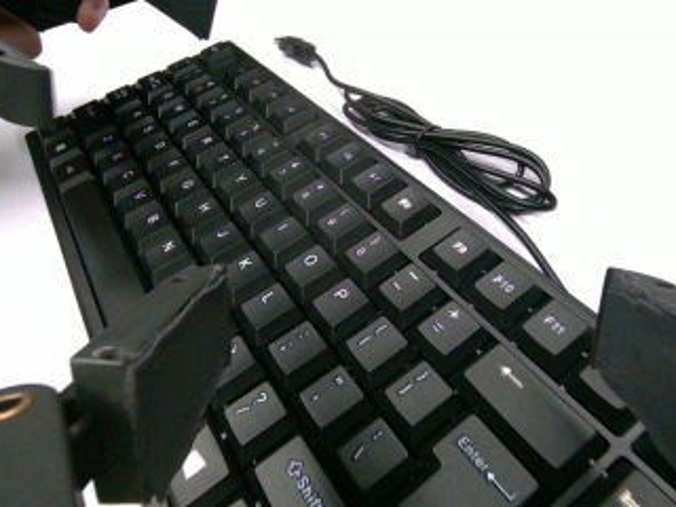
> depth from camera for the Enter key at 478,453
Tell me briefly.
Measured from the camera, the Enter key at 478,453 is 108mm away.
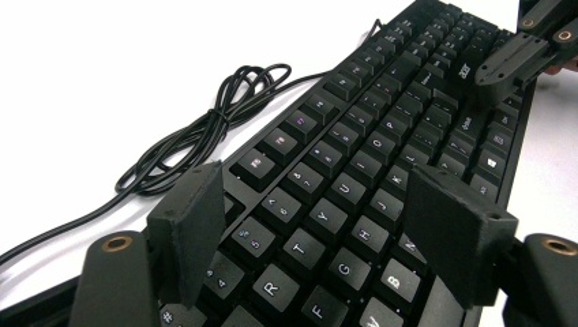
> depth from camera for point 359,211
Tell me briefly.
Measured from the camera, point 359,211 is 142mm away.
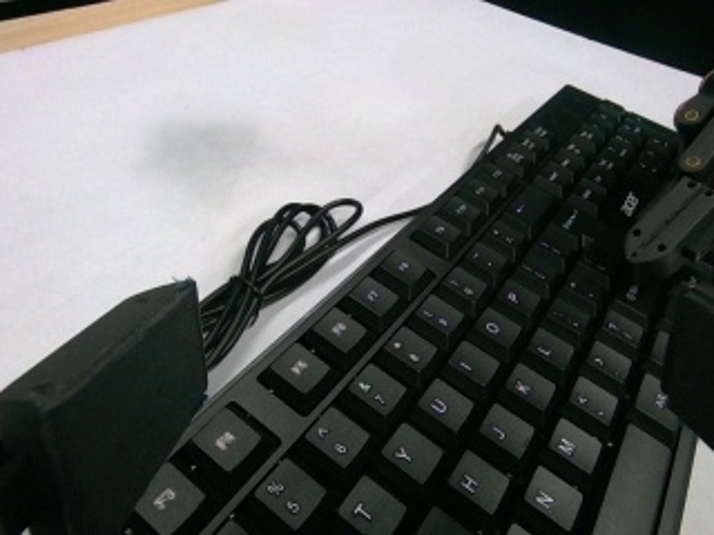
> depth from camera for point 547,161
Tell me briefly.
Measured from the camera, point 547,161 is 254mm away.
